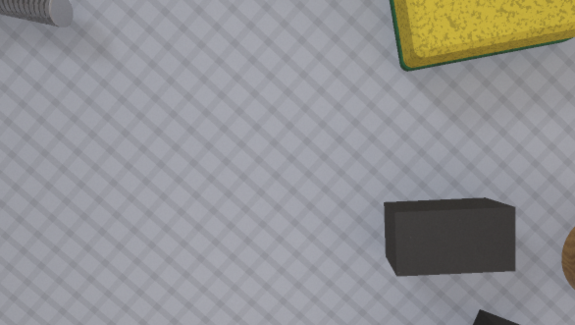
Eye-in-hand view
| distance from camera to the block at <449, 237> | 117 mm |
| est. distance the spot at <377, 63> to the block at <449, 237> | 75 mm |
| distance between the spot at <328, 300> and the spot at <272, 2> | 128 mm |
